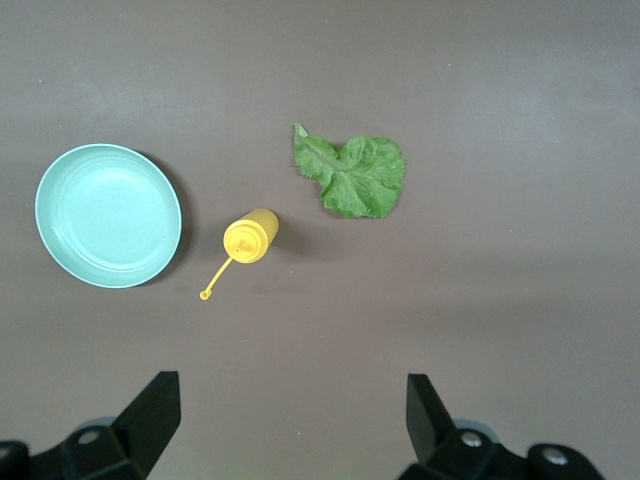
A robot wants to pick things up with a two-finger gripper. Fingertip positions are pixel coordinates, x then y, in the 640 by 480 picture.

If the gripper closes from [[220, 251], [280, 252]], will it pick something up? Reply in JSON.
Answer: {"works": true}

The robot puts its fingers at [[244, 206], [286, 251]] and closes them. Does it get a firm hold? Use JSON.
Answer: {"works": false, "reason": "slips"}

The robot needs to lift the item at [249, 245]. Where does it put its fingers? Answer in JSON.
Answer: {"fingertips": [[227, 216], [271, 258]]}

